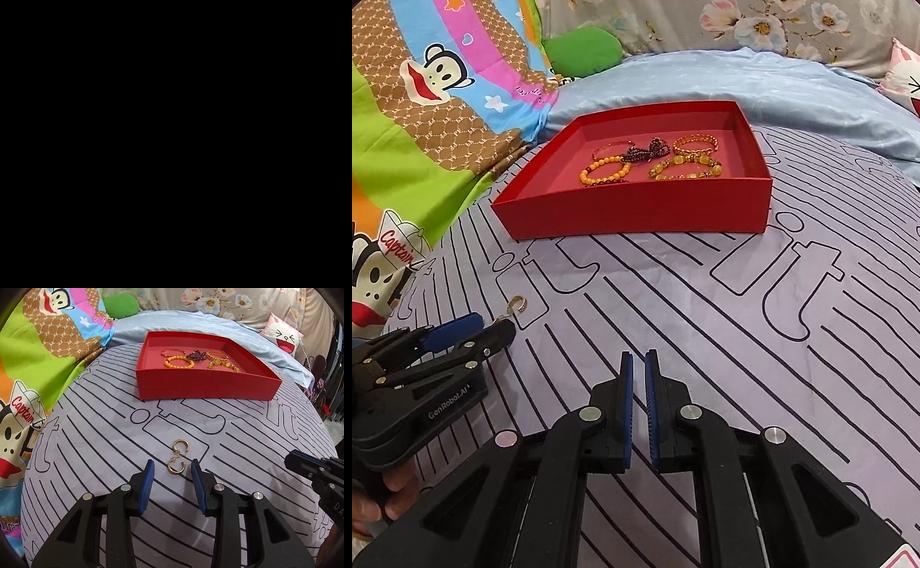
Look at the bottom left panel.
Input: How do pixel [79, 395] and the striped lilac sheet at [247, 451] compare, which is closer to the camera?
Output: The closer one is the striped lilac sheet at [247, 451].
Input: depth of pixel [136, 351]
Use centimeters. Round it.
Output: Around 31 cm.
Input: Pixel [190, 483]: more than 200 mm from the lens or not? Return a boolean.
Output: false
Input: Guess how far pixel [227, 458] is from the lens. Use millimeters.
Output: 136 mm.
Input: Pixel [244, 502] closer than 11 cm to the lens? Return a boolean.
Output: true
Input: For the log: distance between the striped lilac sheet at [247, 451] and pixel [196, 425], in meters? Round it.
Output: About 0.07 m, straight-line.
